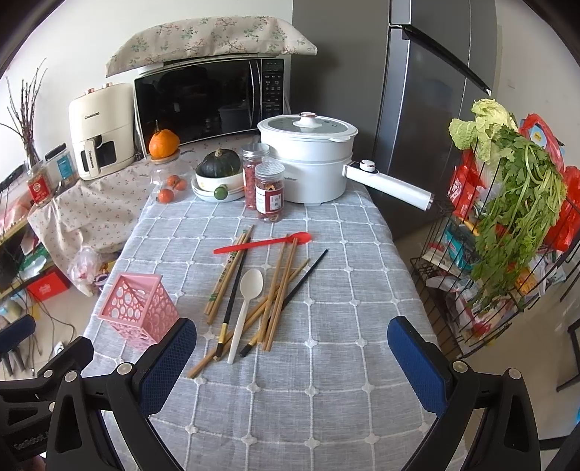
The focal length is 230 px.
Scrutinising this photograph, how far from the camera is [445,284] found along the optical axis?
41.6 cm

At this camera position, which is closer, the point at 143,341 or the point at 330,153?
the point at 143,341

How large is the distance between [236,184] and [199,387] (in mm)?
418

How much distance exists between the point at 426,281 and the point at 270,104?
2.181 ft

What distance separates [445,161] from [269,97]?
2.368 ft

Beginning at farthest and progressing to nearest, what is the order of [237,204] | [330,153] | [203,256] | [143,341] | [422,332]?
[237,204]
[330,153]
[203,256]
[422,332]
[143,341]

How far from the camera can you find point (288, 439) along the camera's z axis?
0.589 feet

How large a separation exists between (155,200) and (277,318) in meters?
0.49

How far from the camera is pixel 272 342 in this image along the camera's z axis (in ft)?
0.89

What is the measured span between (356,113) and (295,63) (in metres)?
0.41

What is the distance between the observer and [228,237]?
447 millimetres

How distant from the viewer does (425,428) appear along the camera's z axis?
6.66 inches

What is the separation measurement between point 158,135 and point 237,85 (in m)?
0.27

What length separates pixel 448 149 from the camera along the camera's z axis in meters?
0.71

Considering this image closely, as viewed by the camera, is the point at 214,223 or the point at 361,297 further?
the point at 214,223

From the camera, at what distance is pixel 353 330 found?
0.973ft

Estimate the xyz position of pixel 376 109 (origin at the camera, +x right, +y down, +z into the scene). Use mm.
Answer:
(243, -365, 547)

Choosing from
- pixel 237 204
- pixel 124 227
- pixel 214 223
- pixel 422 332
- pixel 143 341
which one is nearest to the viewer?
pixel 143 341

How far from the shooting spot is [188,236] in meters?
0.45

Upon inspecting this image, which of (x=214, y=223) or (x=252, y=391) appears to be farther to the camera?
(x=214, y=223)

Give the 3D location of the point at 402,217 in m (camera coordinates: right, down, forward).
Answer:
(0.430, -0.075, 0.803)

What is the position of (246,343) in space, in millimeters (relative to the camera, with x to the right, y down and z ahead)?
(-60, 145, 281)

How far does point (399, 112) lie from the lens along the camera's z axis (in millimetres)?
486
